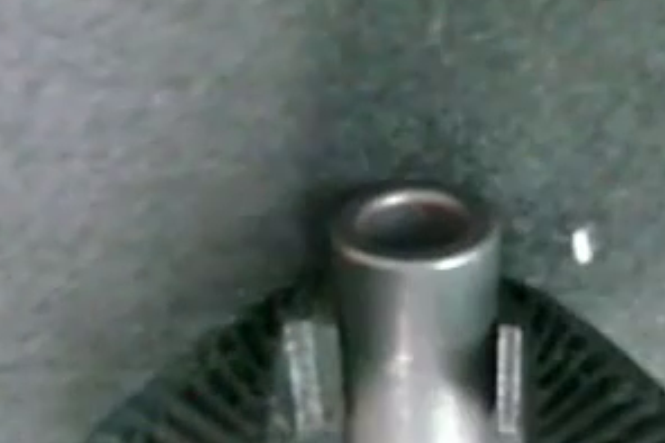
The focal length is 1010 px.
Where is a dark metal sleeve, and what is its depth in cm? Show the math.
Pixel: (410, 349)
Edges: (341, 348), (494, 355)
Span in pixels = √((494 − 341)² + (355 − 348)²) = 153 px
Actual span ≈ 1.7 cm
Depth = focal length × actual span / span in pixels = 1010 × 1.7 / 153 = 11.2 cm
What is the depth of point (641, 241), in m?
0.12
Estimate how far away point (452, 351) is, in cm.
10.9
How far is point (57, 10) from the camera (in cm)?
10.7
